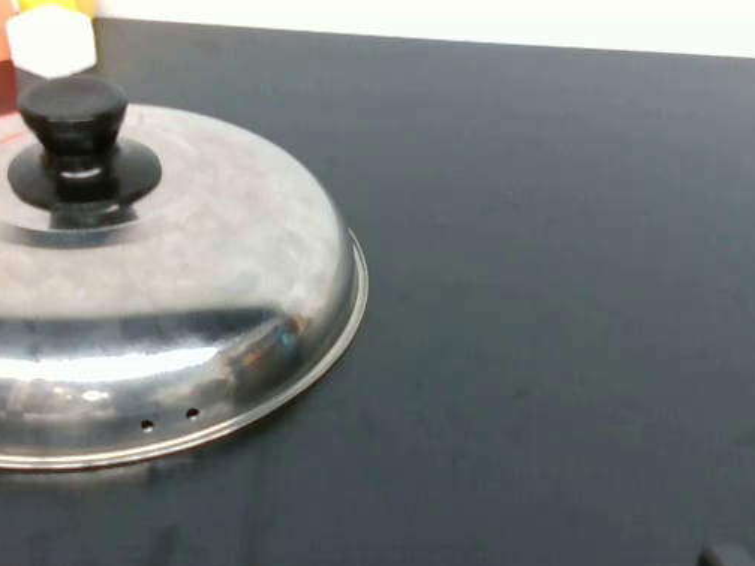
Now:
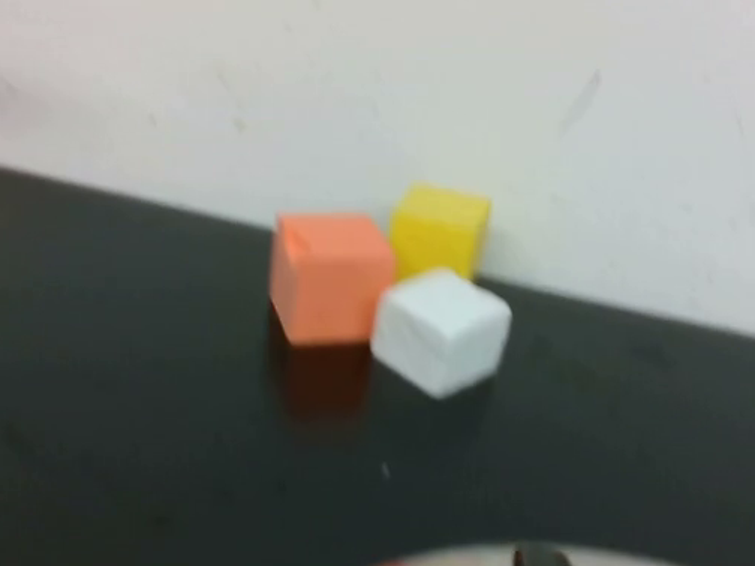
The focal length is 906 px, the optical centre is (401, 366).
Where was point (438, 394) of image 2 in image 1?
[55, 79]
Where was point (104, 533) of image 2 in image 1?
out of view
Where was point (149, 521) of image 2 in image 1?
out of view
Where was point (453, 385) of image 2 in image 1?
[65, 73]
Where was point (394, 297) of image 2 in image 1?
[13, 21]
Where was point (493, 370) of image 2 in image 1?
[94, 63]
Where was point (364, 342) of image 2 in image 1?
[8, 59]
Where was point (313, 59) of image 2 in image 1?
out of view
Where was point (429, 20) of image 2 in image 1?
out of view
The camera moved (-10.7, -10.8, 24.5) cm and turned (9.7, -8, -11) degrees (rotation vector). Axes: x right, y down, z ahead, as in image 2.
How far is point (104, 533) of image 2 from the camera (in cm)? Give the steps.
In image 1: out of view, so can't triangulate
Estimated depth ≈ 23.9 cm
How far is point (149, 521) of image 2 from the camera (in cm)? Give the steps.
In image 1: out of view, so can't triangulate
Estimated depth ≈ 24.5 cm
